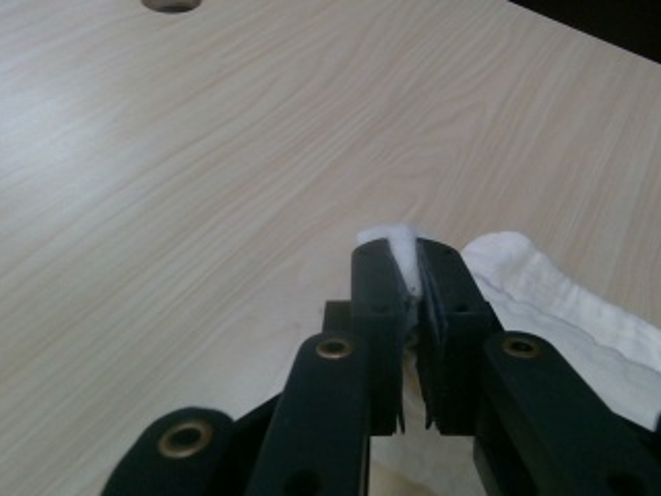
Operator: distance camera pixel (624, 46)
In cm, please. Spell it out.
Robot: forty-four centimetres
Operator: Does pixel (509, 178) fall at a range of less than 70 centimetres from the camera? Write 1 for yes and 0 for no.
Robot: 1
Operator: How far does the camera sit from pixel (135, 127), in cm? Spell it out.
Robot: thirty centimetres
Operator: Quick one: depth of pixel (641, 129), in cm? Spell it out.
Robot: thirty-five centimetres
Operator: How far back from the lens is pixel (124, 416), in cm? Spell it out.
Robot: nineteen centimetres
